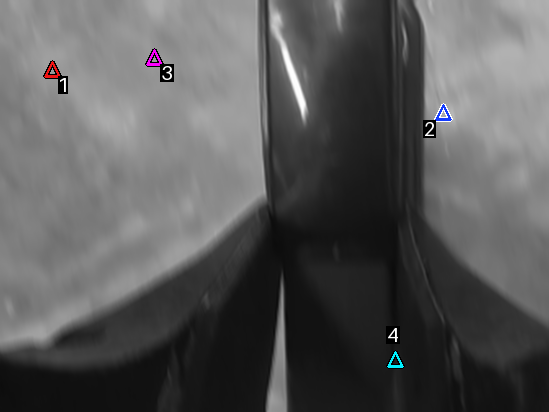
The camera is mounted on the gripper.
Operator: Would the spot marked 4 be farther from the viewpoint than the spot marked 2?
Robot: No
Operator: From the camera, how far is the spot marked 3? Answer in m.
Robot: 0.193 m
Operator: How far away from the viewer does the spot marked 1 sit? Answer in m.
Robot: 0.202 m
